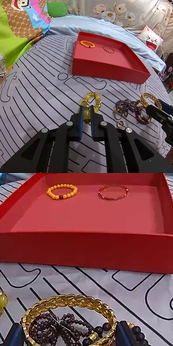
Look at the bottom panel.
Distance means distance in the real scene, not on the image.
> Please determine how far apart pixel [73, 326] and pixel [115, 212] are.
About 19.5 centimeters
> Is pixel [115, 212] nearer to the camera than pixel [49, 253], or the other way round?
Pixel [49, 253]
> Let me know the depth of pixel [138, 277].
About 21.2 centimeters
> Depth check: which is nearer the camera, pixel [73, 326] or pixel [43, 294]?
Pixel [73, 326]
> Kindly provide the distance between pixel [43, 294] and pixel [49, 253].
About 4.6 centimeters
